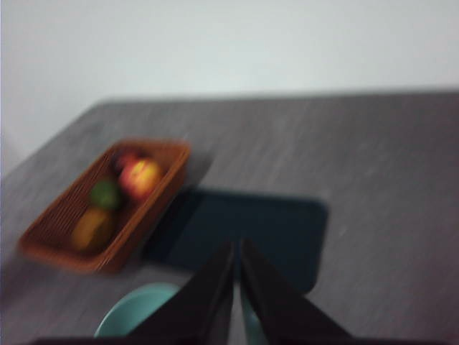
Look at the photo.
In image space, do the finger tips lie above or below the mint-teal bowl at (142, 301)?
The finger tips appear above the mint-teal bowl at (142, 301) in the photo.

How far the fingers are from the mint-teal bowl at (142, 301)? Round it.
Estimated at 13 inches.

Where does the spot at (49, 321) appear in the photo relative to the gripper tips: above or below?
In the photo, the spot at (49, 321) is below the gripper tips.

